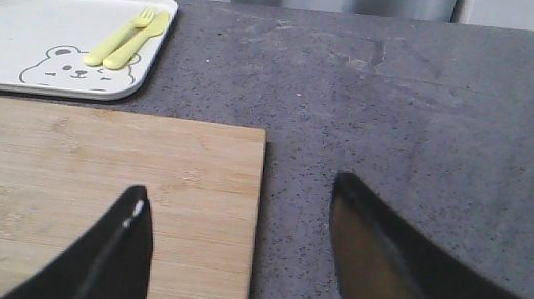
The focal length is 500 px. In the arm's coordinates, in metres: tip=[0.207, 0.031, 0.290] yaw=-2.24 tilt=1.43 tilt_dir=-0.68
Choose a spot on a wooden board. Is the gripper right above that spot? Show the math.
Wooden board: pixel (64, 204)
Spot straight below the gripper: below the image
Error right in the image ≈ -0.116 m
Error up in the image ≈ 0.174 m
Image right, in the arm's axes = (cos(yaw), sin(yaw)) = (cos(-2.24), sin(-2.24)) = (-0.620, -0.784)
Image up, in the arm's axes = (-sin(yaw), cos(yaw)) = (0.784, -0.620)
Move = error right × image right + error up × image up = -0.116 × (-0.620, -0.784) + 0.174 × (0.784, -0.620) = (0.208, -0.017) m
Target = tip + move = (0.207, 0.031) + (0.208, -0.017) = (0.415, 0.014) m
Length of the move = √(0.208² + (-0.017)²) = 0.209 m
Lined up (within 0.02 m)? 0.209 ≥ 0.02, so no
